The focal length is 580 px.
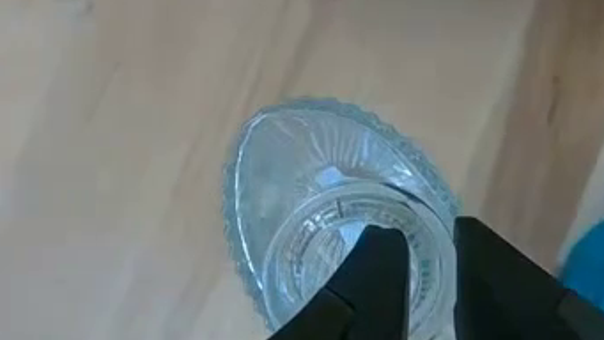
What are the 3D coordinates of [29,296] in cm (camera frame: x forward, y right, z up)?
(19.3, -8.4, -3.9)

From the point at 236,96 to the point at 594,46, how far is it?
126mm

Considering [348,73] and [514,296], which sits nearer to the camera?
[514,296]

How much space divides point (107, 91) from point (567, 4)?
15.6cm

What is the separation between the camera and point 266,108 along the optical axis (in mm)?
188

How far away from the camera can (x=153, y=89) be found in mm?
188

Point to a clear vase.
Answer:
(335,238)

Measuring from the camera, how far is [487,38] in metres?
0.19

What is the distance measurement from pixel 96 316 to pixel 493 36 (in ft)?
0.52

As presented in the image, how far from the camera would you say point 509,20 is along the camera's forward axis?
0.19m

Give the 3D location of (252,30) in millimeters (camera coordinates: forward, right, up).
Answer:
(187, -15, 45)

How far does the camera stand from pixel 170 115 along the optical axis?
7.42 inches

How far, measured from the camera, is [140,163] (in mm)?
190

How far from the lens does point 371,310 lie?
69mm

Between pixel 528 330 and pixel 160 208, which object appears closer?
pixel 528 330

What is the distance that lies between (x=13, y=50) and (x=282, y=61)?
0.265 ft

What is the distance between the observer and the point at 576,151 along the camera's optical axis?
0.19 m
